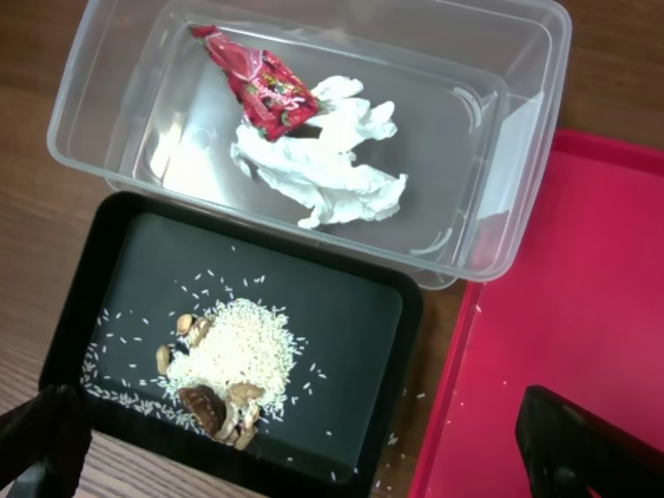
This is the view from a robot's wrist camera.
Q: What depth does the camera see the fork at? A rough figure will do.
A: Not visible.
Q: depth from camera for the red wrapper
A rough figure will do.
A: 373 millimetres.
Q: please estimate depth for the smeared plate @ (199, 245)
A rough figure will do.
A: No smeared plate in this image.
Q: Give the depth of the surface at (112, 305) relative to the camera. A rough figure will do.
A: 379 millimetres.
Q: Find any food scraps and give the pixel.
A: (230, 352)
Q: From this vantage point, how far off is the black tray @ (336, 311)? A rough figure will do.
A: 373 millimetres.
